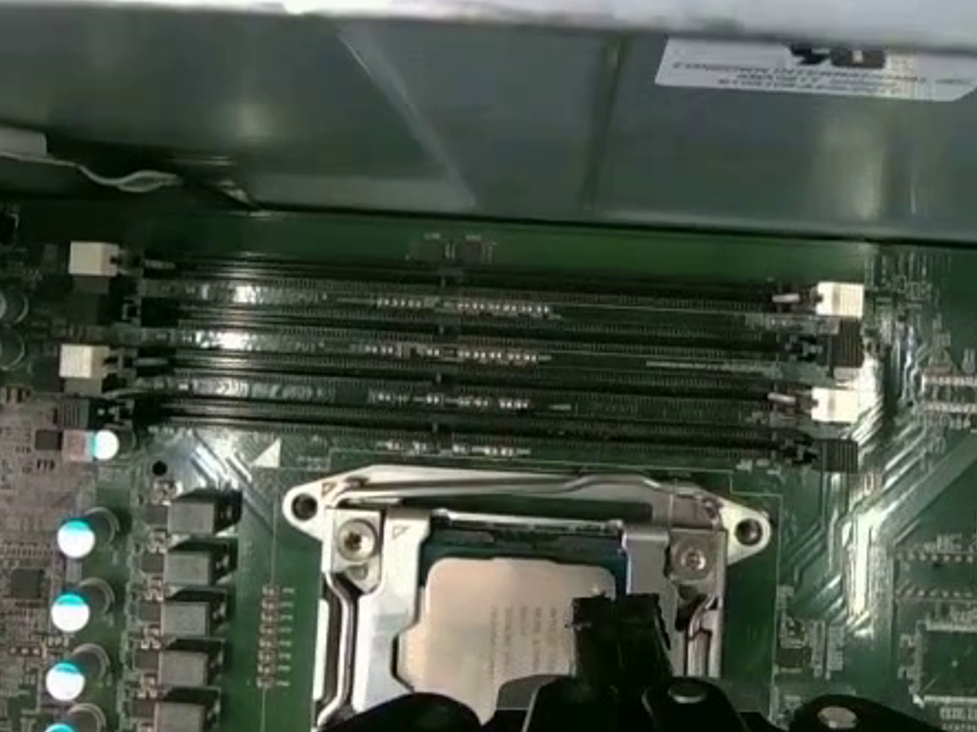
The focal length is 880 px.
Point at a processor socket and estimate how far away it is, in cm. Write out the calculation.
Position in the image: (455, 572)
Edges: (321, 597), (724, 576)
Apparent size = sqrt((724 - 321)^2 + (597 - 576)^2) = 404 px
True size: about 8.3 cm
Distance = focal length * true size / apparent size = 880 * 8.3 / 404 = 18.1 cm
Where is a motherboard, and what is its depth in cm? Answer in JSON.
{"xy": [219, 479], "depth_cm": 18.5}
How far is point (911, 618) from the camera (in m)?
0.185
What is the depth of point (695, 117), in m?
0.100
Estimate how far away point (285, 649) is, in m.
0.184
